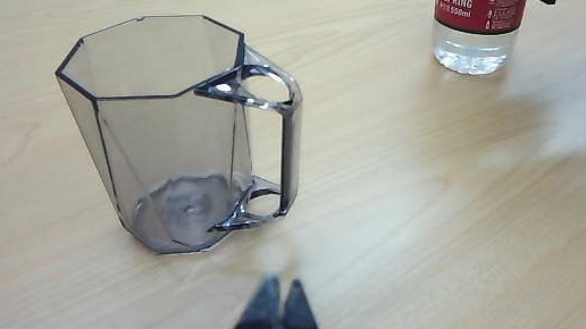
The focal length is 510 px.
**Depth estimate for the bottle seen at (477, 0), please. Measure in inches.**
14.7 inches

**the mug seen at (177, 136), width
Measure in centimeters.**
9.8 centimeters

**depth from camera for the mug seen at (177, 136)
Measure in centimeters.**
22.3 centimeters

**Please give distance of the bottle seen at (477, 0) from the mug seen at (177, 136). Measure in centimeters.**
24.4 centimeters

